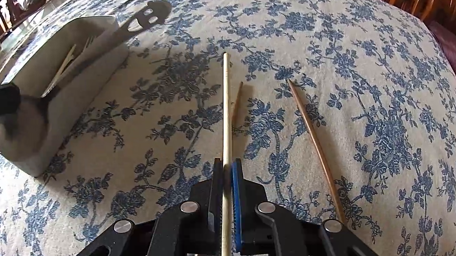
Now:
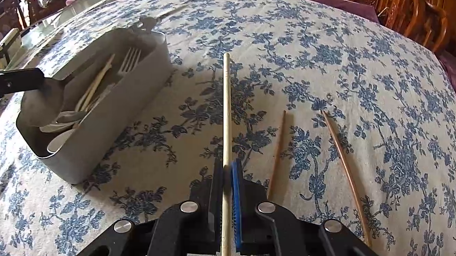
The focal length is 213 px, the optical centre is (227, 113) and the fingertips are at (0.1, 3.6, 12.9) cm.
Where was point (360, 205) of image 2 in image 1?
[335, 188]
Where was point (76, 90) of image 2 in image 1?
[36, 87]
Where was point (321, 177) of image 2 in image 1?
[284, 156]
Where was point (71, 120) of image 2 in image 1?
[34, 118]
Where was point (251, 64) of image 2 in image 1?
[210, 37]
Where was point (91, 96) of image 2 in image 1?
[51, 90]
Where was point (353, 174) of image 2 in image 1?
[326, 151]
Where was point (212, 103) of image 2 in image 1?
[164, 81]
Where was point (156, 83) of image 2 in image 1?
[111, 67]
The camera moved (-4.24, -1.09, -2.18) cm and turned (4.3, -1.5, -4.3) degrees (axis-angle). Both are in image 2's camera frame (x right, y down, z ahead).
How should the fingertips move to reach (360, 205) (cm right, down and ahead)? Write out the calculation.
In image 1: (335, 188)
Lens distortion: too large to triangulate
Estimated depth ≈ 15.5 cm
Right of the camera ≈ 12.4 cm
Down from the camera ≈ 8.5 cm
Offset = (right, down, depth) - fingertips = (12.4, 8.5, 15.5) - (0.1, 3.6, 12.9) = (12.3, 4.9, 2.6) cm
Would the fingertips close on that exact spot? no
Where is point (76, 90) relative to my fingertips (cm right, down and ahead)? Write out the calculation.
In image 1: (36, 87)
Lens distortion: too large to triangulate
Estimated depth ≈ 24.7 cm
Right of the camera ≈ -21.5 cm
Down from the camera ≈ -3.3 cm
Offset = (right, down, depth) - fingertips = (-21.5, -3.3, 24.7) - (0.1, 3.6, 12.9) = (-21.6, -6.9, 11.8) cm
Would the fingertips close on that exact spot? no
